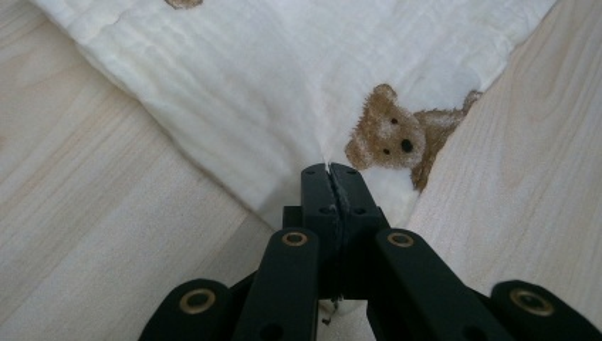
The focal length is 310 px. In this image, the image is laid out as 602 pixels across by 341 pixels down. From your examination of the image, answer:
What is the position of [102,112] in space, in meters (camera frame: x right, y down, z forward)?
(-0.078, -0.023, 0.120)

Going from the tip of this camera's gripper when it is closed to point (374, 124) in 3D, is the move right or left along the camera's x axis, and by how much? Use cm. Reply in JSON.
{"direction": "right", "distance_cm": 2.1}

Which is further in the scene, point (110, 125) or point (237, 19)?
point (237, 19)

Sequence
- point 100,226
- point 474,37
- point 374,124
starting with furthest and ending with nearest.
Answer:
point 474,37 > point 374,124 > point 100,226

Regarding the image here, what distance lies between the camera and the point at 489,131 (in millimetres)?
136

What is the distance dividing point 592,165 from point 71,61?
22.9cm

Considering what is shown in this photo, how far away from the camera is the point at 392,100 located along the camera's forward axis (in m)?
0.133

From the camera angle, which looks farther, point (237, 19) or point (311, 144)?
point (237, 19)

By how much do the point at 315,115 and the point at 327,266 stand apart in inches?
2.66

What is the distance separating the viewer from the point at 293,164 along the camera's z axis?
0.112 meters

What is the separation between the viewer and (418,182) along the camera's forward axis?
0.406 ft

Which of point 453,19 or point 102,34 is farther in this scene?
point 453,19

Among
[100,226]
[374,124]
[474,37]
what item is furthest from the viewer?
[474,37]

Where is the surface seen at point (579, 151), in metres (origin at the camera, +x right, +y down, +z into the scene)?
(0.127, -0.009, 0.139)

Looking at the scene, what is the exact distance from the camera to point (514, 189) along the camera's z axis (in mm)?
129

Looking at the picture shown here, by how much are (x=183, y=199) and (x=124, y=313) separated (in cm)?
4.1

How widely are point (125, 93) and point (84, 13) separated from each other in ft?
0.147

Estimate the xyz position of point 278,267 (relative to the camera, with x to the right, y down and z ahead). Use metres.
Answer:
(-0.004, 0.019, 0.062)

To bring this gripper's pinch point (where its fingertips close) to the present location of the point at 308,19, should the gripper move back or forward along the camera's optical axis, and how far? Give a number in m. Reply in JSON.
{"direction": "forward", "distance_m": 0.031}

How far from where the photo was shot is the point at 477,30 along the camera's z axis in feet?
0.509

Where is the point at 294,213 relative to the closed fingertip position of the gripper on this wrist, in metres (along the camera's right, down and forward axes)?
(-0.011, 0.005, -0.025)

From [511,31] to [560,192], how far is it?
85 millimetres

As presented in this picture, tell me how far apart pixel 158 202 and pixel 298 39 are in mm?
92

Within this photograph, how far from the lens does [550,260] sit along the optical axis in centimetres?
12.1

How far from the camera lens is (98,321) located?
98mm

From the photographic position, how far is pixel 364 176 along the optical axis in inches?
4.73

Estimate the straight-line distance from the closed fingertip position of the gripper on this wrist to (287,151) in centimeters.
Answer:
2.3
